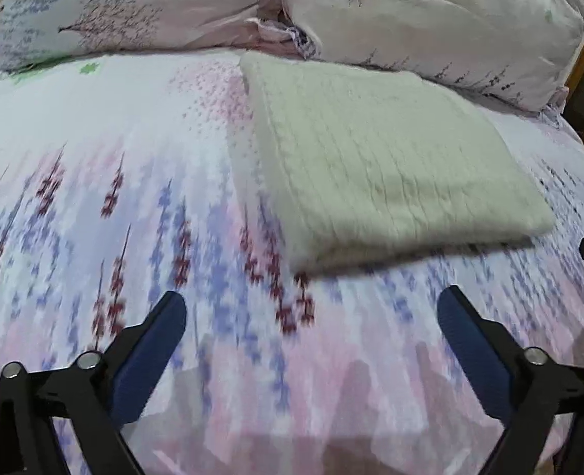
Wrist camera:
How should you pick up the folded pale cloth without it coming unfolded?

Pinch all its layers together, then lift slowly.

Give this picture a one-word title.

Laundry

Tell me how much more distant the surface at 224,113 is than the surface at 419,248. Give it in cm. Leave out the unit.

6.1

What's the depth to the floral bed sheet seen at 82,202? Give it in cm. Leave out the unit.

17.1

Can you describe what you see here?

A folded piece of pale cream fabric lies on a white sheet with a purple and dark red pattern, with more patterned fabric behind it and two black gripper fingers in the foreground.

